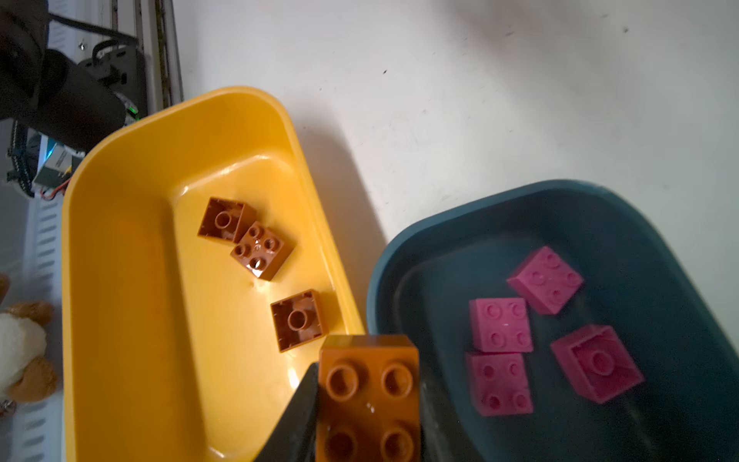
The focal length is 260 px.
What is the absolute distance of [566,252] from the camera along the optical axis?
0.189 m

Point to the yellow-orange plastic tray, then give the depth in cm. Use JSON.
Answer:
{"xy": [120, 280], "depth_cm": 18.7}

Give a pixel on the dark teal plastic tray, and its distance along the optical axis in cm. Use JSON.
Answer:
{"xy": [400, 247], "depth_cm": 15.0}

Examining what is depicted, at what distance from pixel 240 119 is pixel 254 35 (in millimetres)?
151

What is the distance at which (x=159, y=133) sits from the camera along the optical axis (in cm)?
19.7

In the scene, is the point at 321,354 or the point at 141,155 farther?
the point at 141,155

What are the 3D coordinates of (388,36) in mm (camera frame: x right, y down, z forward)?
(21, -188, 275)

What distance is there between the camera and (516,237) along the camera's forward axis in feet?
0.660

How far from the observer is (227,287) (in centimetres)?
21.4

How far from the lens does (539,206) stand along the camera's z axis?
0.166 metres

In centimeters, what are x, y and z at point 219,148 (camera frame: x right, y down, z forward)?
(-12.9, -6.3, 22.5)

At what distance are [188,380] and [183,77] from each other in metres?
0.285

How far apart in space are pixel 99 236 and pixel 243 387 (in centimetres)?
14.5

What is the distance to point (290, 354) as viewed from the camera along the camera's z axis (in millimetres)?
197

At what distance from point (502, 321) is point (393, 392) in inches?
5.01

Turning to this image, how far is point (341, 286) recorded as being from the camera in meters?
0.143

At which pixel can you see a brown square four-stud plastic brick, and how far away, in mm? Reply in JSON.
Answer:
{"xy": [370, 380], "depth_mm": 76}

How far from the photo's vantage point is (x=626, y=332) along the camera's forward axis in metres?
0.165

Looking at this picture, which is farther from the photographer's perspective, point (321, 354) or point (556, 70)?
point (556, 70)

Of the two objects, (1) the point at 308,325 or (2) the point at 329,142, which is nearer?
(1) the point at 308,325
